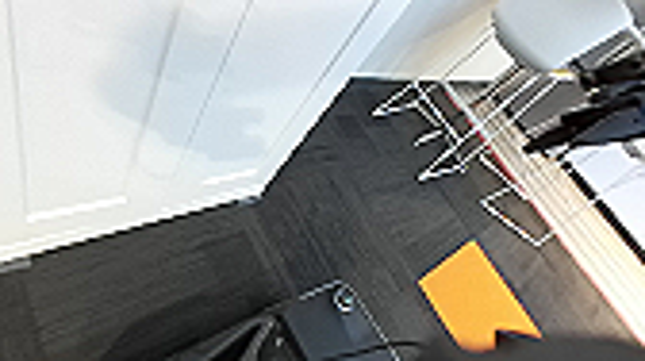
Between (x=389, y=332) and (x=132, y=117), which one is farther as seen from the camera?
(x=389, y=332)

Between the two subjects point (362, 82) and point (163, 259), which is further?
point (362, 82)

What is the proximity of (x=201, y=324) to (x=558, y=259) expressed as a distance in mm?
2445

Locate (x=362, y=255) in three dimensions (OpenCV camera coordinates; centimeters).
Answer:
(18.7, 27.3, 143.4)

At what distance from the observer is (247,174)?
113.0 centimetres

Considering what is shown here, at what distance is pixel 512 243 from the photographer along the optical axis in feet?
7.015

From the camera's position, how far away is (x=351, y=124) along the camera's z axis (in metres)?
1.936

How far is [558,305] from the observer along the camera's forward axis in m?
2.040

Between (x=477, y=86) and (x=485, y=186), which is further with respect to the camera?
(x=477, y=86)

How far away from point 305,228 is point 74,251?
744 mm

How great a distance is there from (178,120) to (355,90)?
1611 mm

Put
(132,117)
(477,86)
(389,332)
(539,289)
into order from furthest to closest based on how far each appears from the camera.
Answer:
1. (477,86)
2. (539,289)
3. (389,332)
4. (132,117)

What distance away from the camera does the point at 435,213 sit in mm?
1880

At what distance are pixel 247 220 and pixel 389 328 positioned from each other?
0.671 metres

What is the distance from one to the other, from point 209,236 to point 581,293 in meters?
2.467

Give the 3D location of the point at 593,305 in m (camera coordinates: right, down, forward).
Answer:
(1.835, 0.771, 2.277)

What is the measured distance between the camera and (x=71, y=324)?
31.86 inches

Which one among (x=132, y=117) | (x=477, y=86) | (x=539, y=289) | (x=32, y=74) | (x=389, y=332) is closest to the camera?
(x=32, y=74)

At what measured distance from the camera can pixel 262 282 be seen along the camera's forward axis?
1139mm

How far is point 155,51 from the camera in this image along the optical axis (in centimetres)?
55.0

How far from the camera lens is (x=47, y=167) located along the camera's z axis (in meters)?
0.638

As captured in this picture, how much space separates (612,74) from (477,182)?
2091mm

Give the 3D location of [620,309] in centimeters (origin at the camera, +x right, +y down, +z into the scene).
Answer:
(216.6, 85.7, 244.8)
